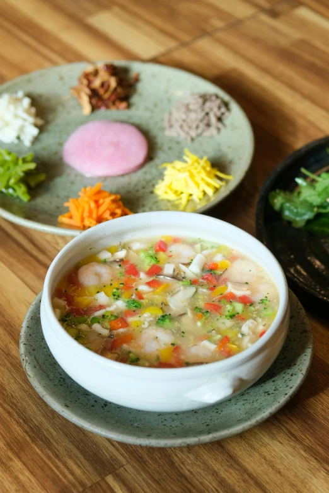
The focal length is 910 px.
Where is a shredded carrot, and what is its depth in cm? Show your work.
Location: (93, 208)
Edge pixels: (58, 216), (121, 202)
Apparent span = √((121 − 58)² + (216 − 202)²) = 65 px
Physical span ≈ 4.6 cm
Distance = focal length × physical span ÷ apparent span = 910 × 4.6 ÷ 65 = 64.4 cm
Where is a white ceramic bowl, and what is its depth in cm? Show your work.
Location: (164, 379)
Edge pixels: (41, 313), (285, 332)
Apparent span = √((285 − 41)² + (332 − 313)²) = 245 px
Physical span ≈ 13.2 cm
Distance = focal length × physical span ÷ apparent span = 910 × 13.2 ÷ 245 = 49.0 cm
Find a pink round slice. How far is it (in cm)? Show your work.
Location: (105, 148)
Edge pixels: (63, 150), (147, 147)
Apparent span = √((147 − 63)² + (150 − 147)²) = 84 px
Physical span ≈ 6.7 cm
Distance = focal length × physical span ÷ apparent span = 910 × 6.7 ÷ 84 = 72.6 cm
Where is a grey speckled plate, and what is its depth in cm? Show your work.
Location: (168, 422)
Edge pixels: (40, 395), (297, 390)
Apparent span = √((297 − 40)² + (395 − 390)²) = 257 px
Physical span ≈ 14.2 cm
Distance = focal length × physical span ÷ apparent span = 910 × 14.2 ÷ 257 = 50.3 cm
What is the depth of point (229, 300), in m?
0.531
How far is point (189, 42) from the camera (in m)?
0.885
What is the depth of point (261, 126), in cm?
77.5
